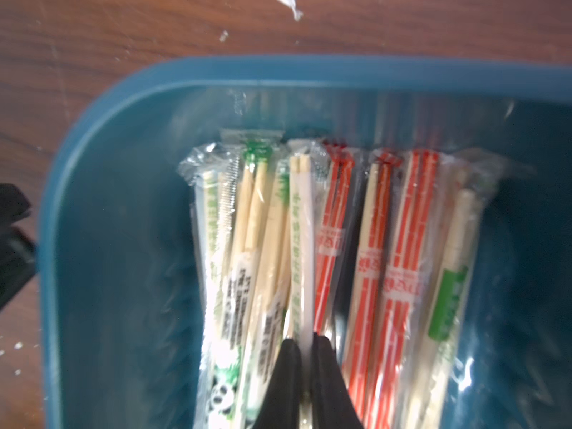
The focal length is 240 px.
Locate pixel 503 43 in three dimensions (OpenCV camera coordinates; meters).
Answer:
(0.098, -0.072, 0.106)

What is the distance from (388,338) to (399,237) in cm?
4.0

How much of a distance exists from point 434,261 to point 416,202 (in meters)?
0.024

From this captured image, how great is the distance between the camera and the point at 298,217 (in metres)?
0.092

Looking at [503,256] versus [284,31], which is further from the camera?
[284,31]

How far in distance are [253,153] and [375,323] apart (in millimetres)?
85

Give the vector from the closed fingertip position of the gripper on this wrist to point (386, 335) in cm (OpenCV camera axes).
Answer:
(3.5, -0.5, 0.6)

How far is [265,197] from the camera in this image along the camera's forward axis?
0.337 feet

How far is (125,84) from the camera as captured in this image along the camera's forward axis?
0.063 metres

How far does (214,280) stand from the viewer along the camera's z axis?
0.107m

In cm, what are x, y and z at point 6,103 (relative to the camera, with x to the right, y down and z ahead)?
(-18.4, -6.8, 16.4)

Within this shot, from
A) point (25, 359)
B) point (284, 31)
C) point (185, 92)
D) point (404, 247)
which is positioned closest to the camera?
point (185, 92)

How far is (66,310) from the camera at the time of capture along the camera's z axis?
0.074 meters

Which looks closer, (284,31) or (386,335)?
(386,335)

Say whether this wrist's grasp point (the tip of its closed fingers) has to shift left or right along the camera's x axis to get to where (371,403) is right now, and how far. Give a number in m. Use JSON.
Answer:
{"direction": "right", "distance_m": 0.029}

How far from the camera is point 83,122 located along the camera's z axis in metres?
0.066

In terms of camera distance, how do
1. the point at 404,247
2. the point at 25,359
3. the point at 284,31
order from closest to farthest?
the point at 404,247 < the point at 284,31 < the point at 25,359

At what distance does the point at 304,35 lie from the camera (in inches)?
4.88

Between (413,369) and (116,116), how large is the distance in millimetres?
137

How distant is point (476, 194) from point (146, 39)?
185mm

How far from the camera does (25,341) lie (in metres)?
0.169

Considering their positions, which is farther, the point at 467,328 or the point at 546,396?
the point at 467,328

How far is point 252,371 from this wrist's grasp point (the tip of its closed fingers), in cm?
2.8

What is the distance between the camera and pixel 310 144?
3.97 inches

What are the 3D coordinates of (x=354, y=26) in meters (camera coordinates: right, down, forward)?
(0.034, -0.087, 0.119)

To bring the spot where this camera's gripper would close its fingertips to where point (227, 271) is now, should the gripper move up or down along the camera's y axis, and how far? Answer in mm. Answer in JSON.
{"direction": "up", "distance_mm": 29}

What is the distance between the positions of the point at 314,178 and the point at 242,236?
1.50 inches
